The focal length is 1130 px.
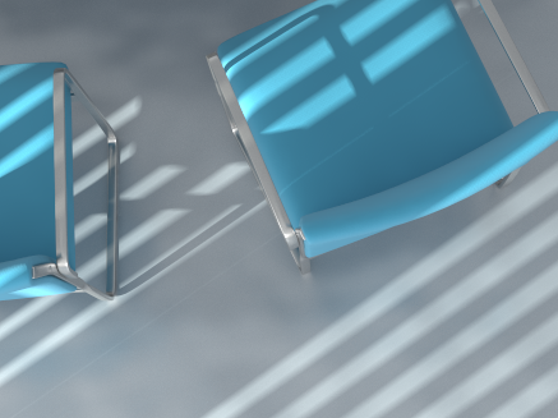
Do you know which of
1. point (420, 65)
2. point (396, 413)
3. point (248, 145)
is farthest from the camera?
point (396, 413)

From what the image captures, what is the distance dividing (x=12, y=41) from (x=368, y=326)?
1108 millimetres

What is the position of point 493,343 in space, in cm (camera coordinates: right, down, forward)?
(47, 30, 256)

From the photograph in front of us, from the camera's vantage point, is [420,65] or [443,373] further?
[443,373]

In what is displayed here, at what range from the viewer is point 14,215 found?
89.0 inches

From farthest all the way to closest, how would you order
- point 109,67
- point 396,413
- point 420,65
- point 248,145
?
1. point 109,67
2. point 396,413
3. point 420,65
4. point 248,145

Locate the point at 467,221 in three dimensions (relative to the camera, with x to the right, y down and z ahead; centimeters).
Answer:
(43, 3, 261)

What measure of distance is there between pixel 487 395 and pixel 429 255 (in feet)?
1.09

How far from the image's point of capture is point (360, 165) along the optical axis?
225 centimetres

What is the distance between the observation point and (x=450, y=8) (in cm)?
230

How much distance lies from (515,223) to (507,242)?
0.16 ft

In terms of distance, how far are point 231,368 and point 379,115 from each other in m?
0.70

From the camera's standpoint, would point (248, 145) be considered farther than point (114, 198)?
No

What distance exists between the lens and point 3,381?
260 cm

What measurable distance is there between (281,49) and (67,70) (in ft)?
1.43

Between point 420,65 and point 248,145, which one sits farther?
point 420,65

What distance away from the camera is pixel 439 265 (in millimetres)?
2597

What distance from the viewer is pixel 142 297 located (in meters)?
2.62

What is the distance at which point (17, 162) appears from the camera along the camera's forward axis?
2.28 m

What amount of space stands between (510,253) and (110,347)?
3.06 feet

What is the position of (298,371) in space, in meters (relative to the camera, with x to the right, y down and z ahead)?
(0.04, 0.36, 2.57)

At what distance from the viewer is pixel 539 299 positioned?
2.57 metres

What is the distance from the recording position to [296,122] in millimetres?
2261
